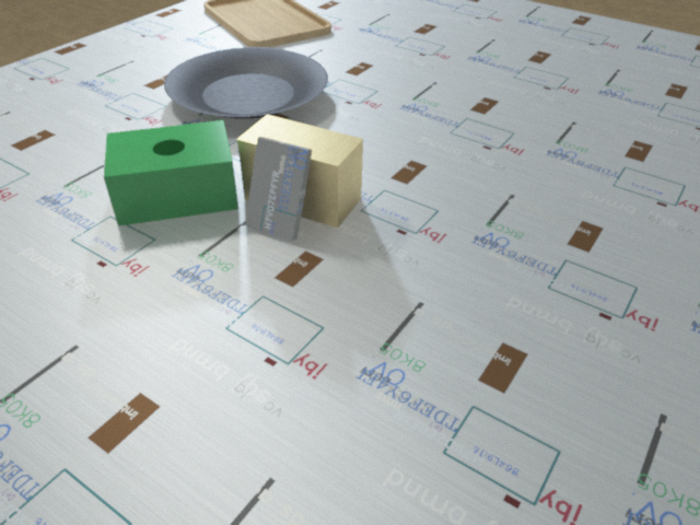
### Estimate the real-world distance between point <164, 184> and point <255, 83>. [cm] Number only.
26.5

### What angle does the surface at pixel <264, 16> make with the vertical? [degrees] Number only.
90

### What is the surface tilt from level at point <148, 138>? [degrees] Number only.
0

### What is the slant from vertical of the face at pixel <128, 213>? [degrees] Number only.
0

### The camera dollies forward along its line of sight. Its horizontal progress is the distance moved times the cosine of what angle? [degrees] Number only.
41

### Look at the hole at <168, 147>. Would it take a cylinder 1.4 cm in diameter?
yes

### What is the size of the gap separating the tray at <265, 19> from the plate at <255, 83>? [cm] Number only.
5.0

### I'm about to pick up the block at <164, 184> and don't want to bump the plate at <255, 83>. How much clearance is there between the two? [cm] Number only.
5.9

